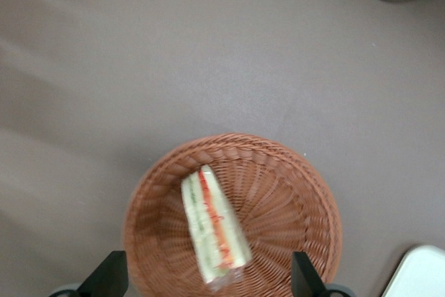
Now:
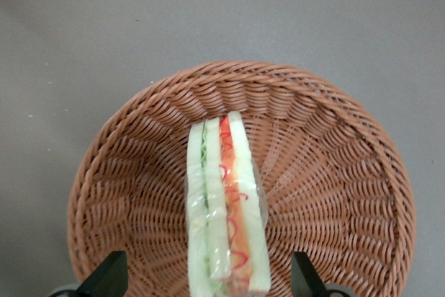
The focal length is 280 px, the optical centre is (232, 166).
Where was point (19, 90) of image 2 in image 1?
[69, 188]
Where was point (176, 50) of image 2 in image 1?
[158, 135]
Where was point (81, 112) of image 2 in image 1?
[111, 190]
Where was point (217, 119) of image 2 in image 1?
[196, 172]
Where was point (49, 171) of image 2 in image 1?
[101, 233]
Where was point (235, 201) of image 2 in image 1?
[216, 222]
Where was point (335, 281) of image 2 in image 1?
[304, 251]
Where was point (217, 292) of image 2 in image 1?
[216, 273]
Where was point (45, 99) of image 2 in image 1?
[86, 189]
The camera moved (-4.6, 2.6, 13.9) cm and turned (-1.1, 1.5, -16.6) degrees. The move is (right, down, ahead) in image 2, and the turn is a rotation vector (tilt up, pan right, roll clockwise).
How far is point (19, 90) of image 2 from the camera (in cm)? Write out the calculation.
In image 1: (69, 188)
Lens distortion: small
Corrected for the turn = (69, 188) rotated by (1.1, -1.5, 16.6) degrees = (60, 134)
Disparity in y = 134 − 90 = 44 px
Pixels from centre = 134 − 166 = -32 px
Depth = (focal length × move down − pixels from centre × move ahead) ÷ disparity = (280 × 2.6 − (-32) × 13.9) ÷ 44 = (728 − (-444.8)) ÷ 44 = 1172.8 ÷ 44 = 26.7 cm
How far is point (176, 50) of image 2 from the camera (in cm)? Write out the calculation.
In image 1: (158, 135)
Lens distortion: small
Corrected for the turn = (158, 135) rotated by (1.1, -1.5, 16.6) degrees = (163, 108)
Disparity in y = 108 − 50 = 58 px
Pixels from centre = 108 − 166 = -58 px
Depth = (focal length × move down − pixels from centre × move ahead) ÷ disparity = (280 × 2.6 − (-58) × 13.9) ÷ 58 = (728 − (-806.2)) ÷ 58 = 1534.2 ÷ 58 = 26.5 cm
